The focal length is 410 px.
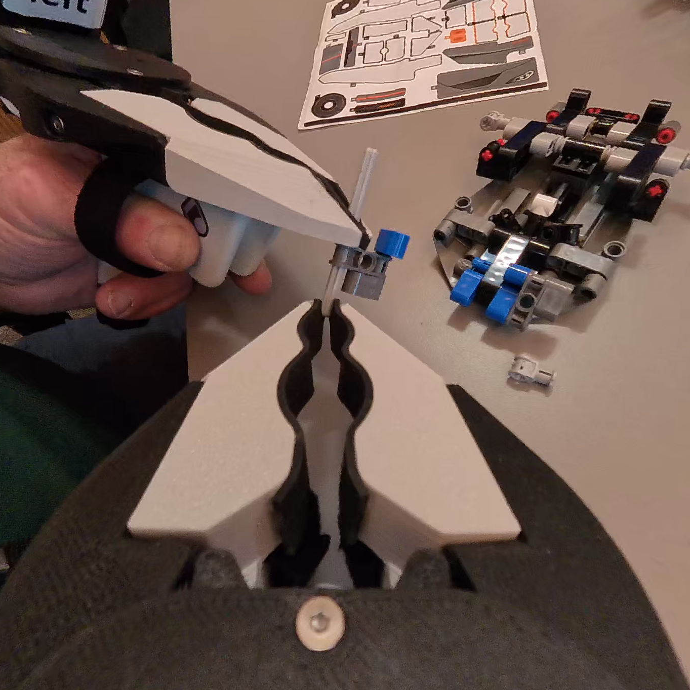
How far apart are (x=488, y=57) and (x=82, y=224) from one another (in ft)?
0.845

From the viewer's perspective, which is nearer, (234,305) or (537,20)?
(234,305)

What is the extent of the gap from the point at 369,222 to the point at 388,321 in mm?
63

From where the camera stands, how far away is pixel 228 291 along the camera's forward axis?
0.724 feet

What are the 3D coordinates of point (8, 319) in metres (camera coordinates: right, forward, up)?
(-0.277, 0.320, 0.022)

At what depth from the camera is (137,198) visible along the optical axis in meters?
0.141

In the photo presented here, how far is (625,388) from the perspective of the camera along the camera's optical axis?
0.157 m

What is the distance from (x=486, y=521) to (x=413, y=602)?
21mm

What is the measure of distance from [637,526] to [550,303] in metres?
0.078

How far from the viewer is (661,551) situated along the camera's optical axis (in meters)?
0.133

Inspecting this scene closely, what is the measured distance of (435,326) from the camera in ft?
0.605

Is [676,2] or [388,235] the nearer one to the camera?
[388,235]

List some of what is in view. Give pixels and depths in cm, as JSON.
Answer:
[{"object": "small grey connector", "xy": [363, 271], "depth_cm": 14.0}, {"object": "thin light-grey axle", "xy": [364, 181], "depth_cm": 13.4}, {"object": "sticker sheet", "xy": [423, 40], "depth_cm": 28.2}, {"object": "loose grey connector", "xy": [531, 373], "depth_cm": 16.0}]

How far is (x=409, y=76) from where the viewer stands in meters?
0.268

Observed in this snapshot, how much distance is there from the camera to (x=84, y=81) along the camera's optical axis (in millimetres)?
137

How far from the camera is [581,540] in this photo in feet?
0.214

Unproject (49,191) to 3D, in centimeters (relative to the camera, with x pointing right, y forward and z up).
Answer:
(-10.9, 14.4, 5.7)

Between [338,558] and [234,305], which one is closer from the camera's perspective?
[338,558]
